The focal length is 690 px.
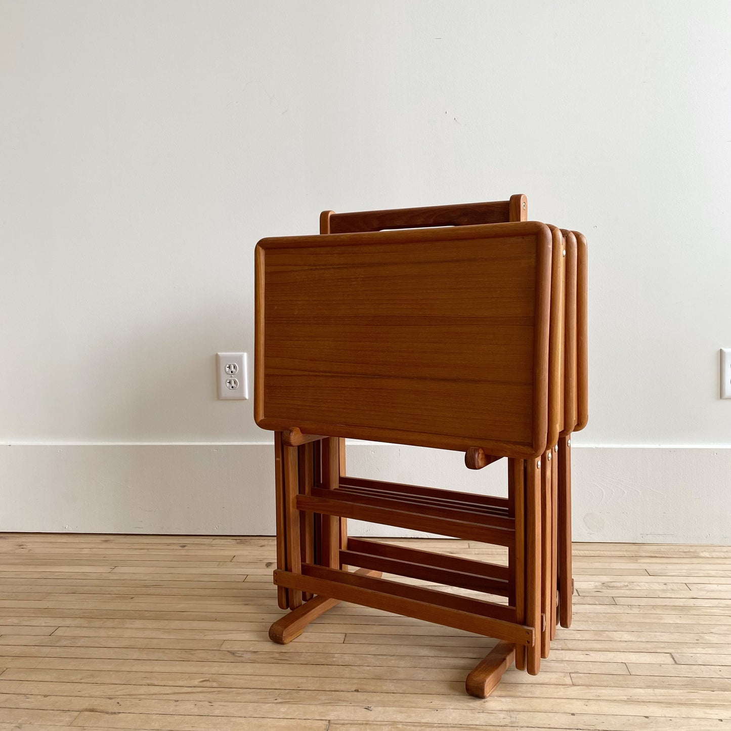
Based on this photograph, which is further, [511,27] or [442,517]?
[511,27]

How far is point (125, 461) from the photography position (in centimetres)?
166

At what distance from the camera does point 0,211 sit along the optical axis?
167 cm

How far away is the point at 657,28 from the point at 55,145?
4.51 feet

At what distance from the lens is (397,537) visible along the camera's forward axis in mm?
1612

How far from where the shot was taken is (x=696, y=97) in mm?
1459

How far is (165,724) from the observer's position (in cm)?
90

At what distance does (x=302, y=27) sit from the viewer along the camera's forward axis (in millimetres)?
1541

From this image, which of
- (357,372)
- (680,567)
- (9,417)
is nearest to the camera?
(357,372)

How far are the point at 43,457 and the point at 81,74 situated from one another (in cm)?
91

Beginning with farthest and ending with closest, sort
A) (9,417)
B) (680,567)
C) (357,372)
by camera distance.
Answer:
1. (9,417)
2. (680,567)
3. (357,372)

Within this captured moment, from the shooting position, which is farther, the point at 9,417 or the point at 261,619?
the point at 9,417

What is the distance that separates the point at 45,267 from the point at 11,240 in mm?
106

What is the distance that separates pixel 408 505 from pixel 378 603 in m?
0.16

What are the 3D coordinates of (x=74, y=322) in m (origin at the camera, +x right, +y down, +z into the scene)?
(-0.70, -0.10, 1.67)

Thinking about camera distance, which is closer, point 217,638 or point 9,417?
point 217,638

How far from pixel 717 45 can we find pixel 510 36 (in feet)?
1.40

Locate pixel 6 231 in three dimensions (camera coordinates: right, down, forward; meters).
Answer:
(-0.87, -0.32, 1.67)

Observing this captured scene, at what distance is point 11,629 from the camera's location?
118cm

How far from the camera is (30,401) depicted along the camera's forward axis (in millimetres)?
1689

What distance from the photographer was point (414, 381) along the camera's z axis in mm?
1001

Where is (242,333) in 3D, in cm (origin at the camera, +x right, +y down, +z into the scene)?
(-29, -7, 161)

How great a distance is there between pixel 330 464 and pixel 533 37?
101 centimetres
